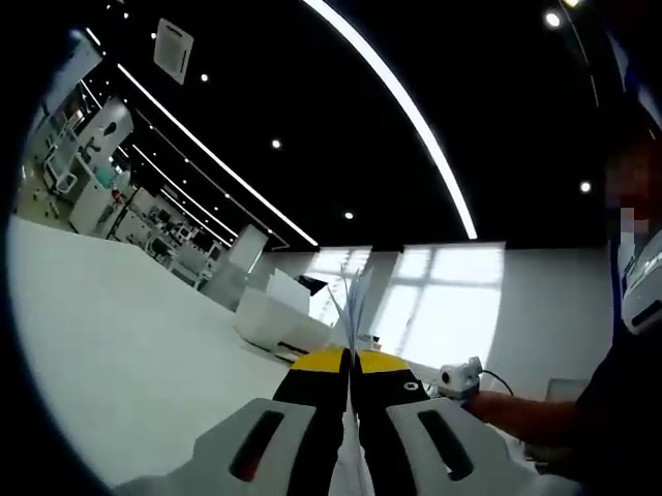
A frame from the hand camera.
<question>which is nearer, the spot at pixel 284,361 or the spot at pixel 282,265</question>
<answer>The spot at pixel 284,361 sits closer.</answer>
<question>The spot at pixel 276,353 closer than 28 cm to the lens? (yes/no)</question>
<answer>no</answer>
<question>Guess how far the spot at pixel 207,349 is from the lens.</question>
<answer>About 27 cm from the camera.</answer>
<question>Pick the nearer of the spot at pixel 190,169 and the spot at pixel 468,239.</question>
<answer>The spot at pixel 468,239 is the nearer one.</answer>
